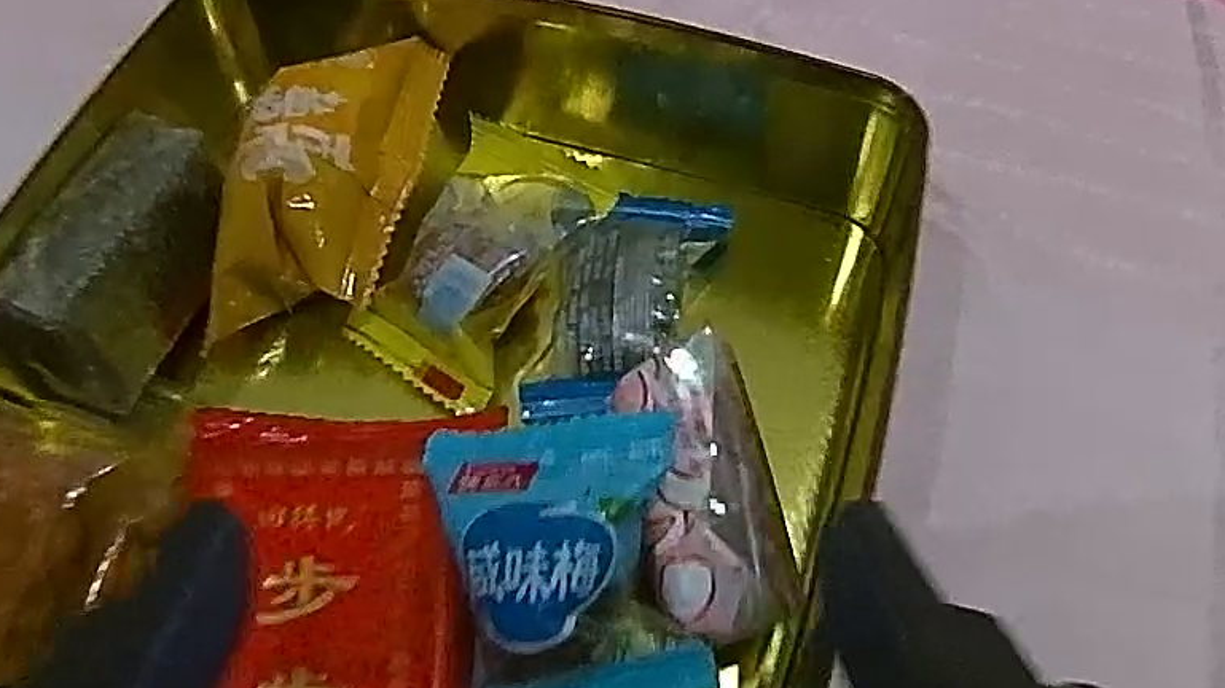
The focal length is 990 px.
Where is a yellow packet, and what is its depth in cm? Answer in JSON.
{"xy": [330, 144], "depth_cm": 20.6}
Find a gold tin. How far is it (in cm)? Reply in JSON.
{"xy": [701, 107], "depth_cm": 21.4}
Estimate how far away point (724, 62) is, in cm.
20.0
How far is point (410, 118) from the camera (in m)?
0.22
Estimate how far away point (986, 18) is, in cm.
26.7
